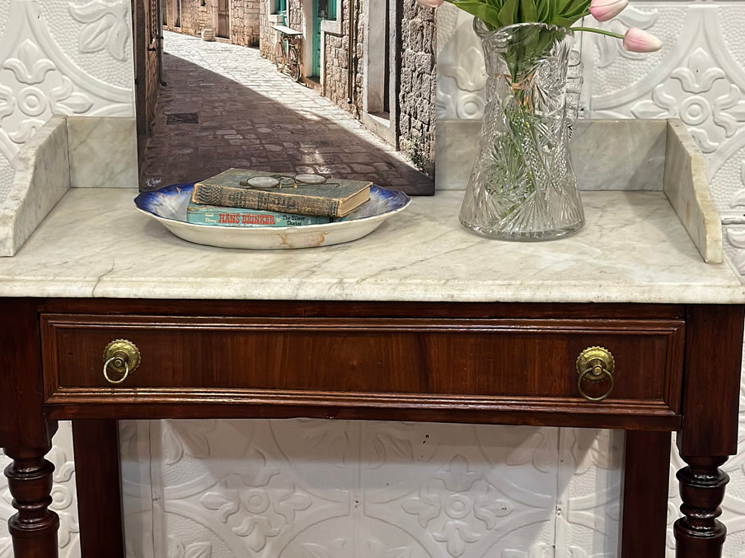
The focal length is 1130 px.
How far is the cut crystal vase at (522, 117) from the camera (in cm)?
167.2
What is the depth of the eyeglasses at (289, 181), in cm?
174.0
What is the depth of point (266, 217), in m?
1.65
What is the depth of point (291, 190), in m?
1.68
